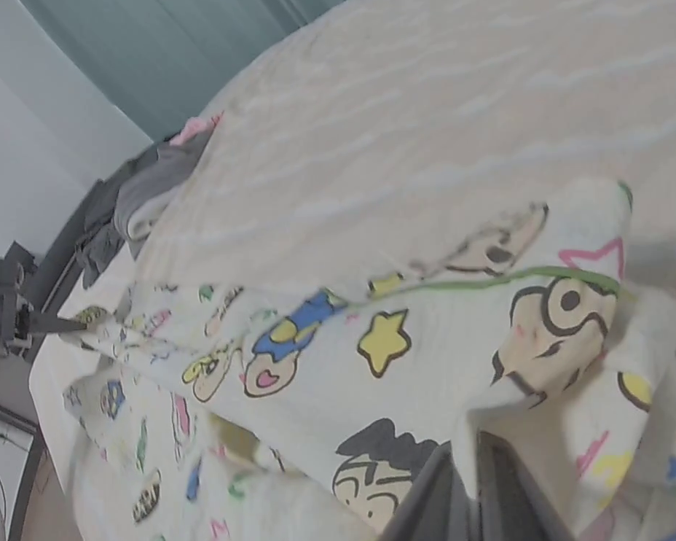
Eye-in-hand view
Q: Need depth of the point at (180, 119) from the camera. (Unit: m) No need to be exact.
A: Around 2.34 metres.
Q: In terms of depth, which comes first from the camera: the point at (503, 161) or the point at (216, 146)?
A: That would be the point at (503, 161).
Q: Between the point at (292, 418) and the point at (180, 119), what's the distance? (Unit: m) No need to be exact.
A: Close to 2.62 metres.
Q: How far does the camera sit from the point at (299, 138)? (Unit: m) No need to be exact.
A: The depth is 0.46 metres.
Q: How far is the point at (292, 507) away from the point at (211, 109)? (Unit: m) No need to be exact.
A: About 1.41 metres.
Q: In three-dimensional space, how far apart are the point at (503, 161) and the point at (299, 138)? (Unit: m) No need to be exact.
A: Somewhere around 0.31 metres.
